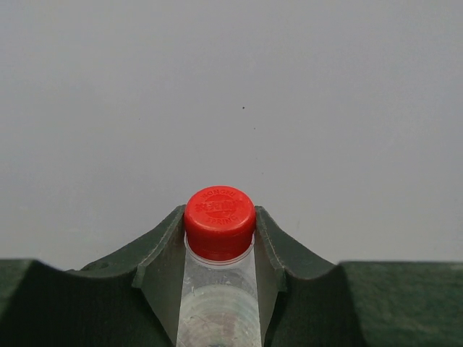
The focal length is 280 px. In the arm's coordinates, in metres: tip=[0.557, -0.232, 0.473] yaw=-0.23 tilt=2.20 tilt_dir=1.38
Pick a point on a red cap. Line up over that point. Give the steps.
Red cap: pixel (219, 220)
Spot straight below the gripper: (221, 212)
Offset right in the image ≈ -0.001 m
Offset up in the image ≈ -0.019 m
Image right, in the arm's axes = (cos(yaw), sin(yaw)) = (cos(-0.23), sin(-0.23)) = (0.974, -0.228)
Image up, in the arm's axes = (-sin(yaw), cos(yaw)) = (0.228, 0.974)
Move = offset right · image right + offset up · image up = -0.001 · (0.974, -0.228) + (-0.019) · (0.228, 0.974) = (-0.005, -0.018) m
Target = tip + move = (0.557, -0.232) + (-0.005, -0.018) = (0.552, -0.250) m
Length of the move = √((-0.005)² + (-0.018)²) = 0.019 m
Lined up already (within 0.02 m)? 0.019 < 0.02, so yes
